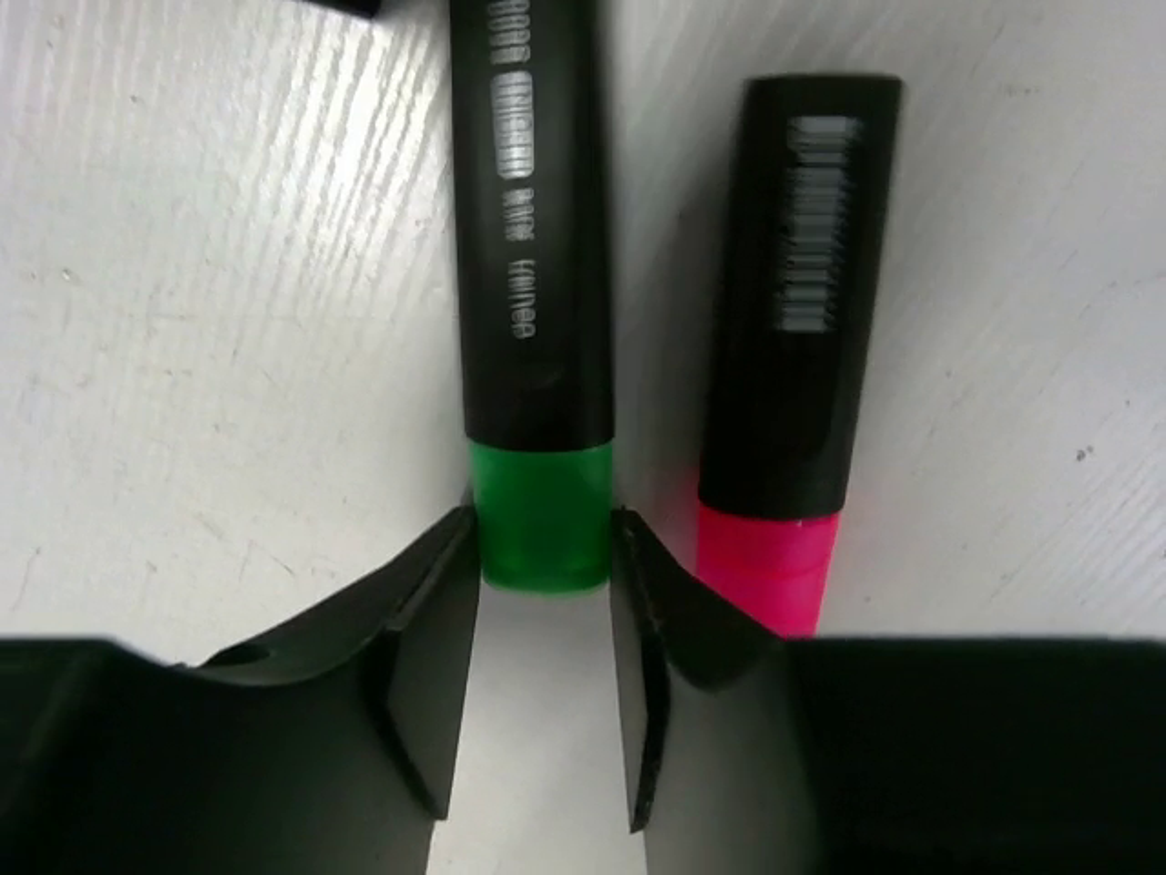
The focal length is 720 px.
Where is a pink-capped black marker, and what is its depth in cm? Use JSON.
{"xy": [815, 146], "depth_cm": 10.6}
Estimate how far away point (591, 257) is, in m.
0.117
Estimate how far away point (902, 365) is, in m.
0.134
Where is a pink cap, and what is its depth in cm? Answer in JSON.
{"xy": [767, 566], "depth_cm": 13.4}
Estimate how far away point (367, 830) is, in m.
0.078
